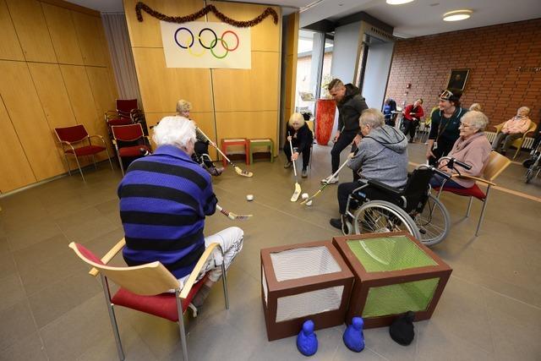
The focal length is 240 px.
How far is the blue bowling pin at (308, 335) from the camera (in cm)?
134.7
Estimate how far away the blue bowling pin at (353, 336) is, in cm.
135.8
